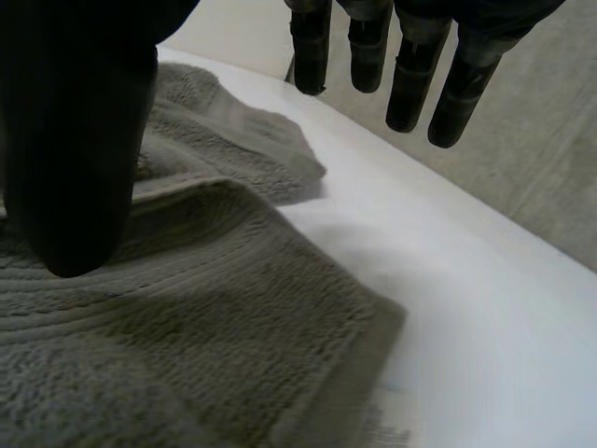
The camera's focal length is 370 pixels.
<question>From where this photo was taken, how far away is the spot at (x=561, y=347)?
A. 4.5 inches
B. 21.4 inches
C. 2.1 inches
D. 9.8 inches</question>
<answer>D</answer>
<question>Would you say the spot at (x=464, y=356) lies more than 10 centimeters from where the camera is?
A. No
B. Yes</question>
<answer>B</answer>
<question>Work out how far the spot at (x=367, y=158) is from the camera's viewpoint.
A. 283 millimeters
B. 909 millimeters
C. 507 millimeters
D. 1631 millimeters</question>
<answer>C</answer>
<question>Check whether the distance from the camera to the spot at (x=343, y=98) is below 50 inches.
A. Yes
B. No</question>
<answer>A</answer>
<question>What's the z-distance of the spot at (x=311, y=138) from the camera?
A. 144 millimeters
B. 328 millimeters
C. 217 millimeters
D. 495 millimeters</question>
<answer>D</answer>
